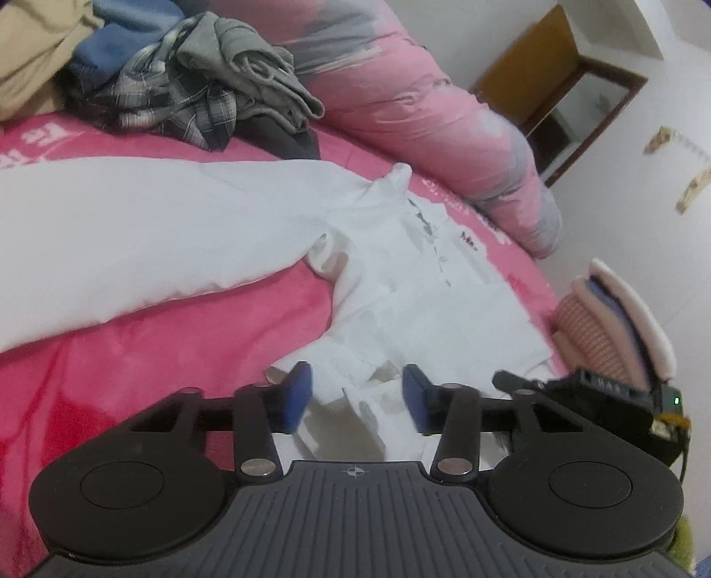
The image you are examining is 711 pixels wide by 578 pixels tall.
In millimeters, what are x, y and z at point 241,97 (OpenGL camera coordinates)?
(-129, 218, -307)

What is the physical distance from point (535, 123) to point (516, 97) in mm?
384

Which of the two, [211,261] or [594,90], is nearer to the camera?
[211,261]

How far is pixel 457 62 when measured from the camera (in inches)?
77.24

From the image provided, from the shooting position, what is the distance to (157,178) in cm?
19.5

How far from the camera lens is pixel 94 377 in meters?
0.106

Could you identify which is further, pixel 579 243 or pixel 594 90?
pixel 594 90

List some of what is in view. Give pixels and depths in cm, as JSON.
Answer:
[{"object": "pink bedspread", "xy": [147, 337], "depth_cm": 13.6}]

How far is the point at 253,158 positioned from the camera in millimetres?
334

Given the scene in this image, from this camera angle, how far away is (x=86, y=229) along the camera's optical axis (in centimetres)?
13.5

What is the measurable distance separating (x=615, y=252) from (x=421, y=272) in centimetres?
159.5

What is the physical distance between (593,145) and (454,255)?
78.48 inches

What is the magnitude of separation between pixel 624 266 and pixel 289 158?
1684 mm

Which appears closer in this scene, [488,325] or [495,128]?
[488,325]

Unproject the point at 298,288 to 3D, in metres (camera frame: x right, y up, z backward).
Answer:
(-0.042, 0.004, -0.234)

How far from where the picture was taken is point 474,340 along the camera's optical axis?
0.335 m

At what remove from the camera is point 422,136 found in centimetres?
59.9

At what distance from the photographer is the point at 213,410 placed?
86 mm
